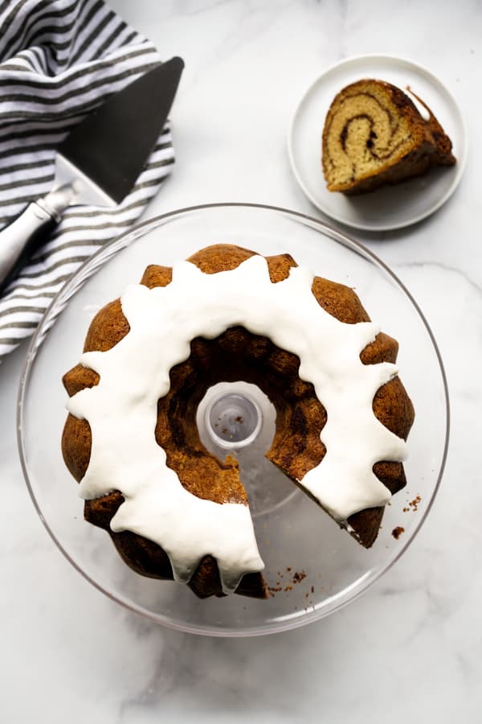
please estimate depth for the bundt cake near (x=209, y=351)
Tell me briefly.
Depth: 80.3 cm.
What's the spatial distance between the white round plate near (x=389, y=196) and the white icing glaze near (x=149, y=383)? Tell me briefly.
Somewhere around 28.8 cm.
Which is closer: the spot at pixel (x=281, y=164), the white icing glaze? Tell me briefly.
Looks like the white icing glaze.
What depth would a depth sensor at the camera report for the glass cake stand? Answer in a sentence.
It's about 89.6 cm away.
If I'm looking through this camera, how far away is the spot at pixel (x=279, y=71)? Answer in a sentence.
Its depth is about 95.7 cm.
